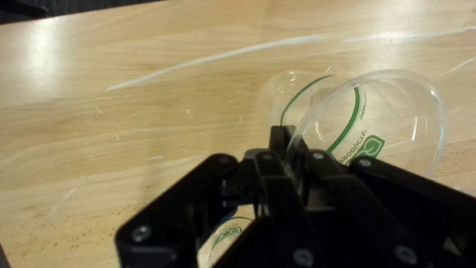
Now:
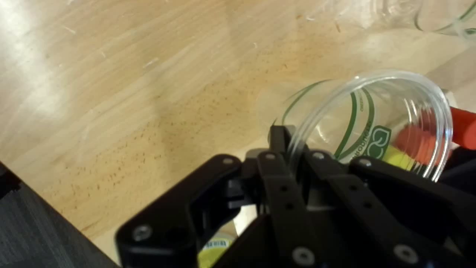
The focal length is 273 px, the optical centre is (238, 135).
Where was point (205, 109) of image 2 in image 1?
hidden
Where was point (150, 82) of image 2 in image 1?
[147, 173]
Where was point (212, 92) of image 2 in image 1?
hidden
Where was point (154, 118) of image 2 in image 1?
[137, 203]
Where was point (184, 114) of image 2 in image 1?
hidden
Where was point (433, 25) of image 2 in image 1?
hidden
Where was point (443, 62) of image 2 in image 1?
hidden
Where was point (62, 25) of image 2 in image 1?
[93, 103]
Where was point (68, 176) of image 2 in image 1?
[33, 225]
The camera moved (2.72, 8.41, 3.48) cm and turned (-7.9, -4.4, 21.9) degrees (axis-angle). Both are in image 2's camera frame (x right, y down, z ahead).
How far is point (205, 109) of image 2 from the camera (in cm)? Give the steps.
In image 1: hidden, so can't triangulate
Depth by eye: about 29.2 cm
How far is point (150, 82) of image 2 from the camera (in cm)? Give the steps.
In image 1: (147, 173)
Lens distortion: small
Without the rotation = (147, 173) rotated by (7.9, 4.4, -21.9) degrees = (183, 162)
Shift in y = 162 - 82 = 80 px
Pixels from centre = 162 - 135 = 27 px
Depth = (focal length * move down - pixels from centre * move ahead) / shift = (273 * 8.41 - 27 * 3.48) / 80 = (2295.93 - 93.96) / 80 = 2201.97 / 80 = 27.5 cm
